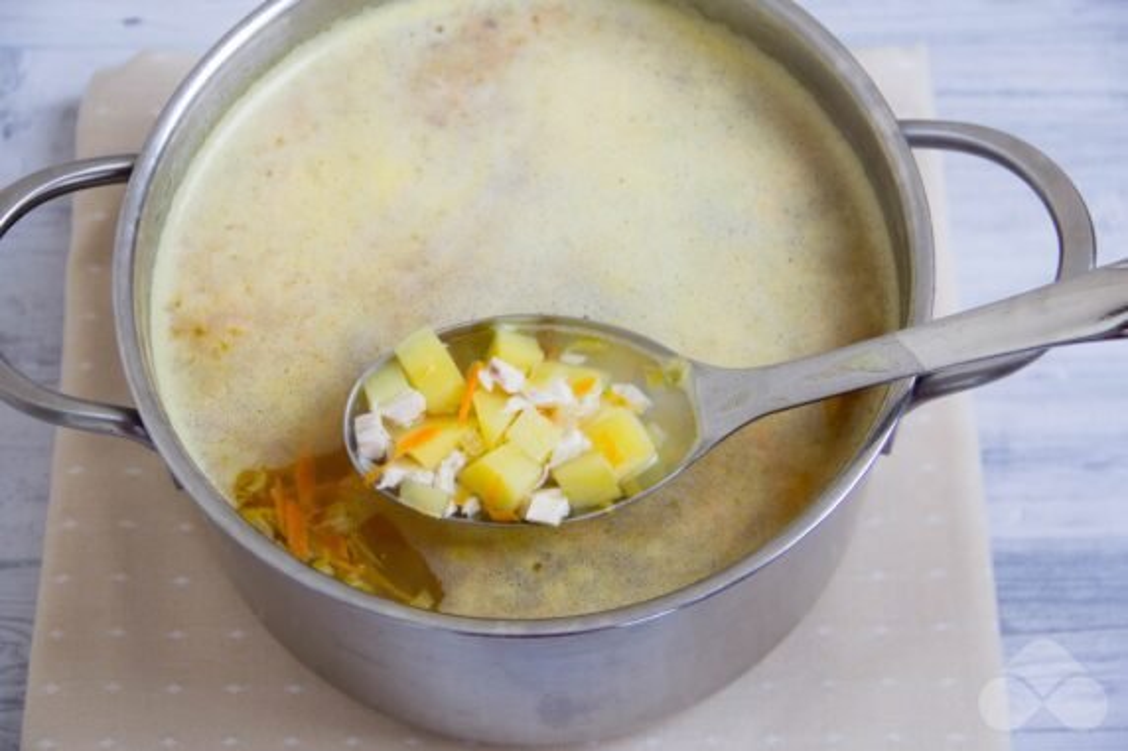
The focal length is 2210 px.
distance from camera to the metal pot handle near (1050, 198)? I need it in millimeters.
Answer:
roughly 590 mm
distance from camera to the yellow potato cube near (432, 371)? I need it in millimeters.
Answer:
roughly 602 mm
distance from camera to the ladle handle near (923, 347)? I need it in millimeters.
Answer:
roughly 564 mm
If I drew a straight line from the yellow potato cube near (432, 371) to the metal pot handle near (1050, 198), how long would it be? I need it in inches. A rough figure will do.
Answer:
roughly 7 in
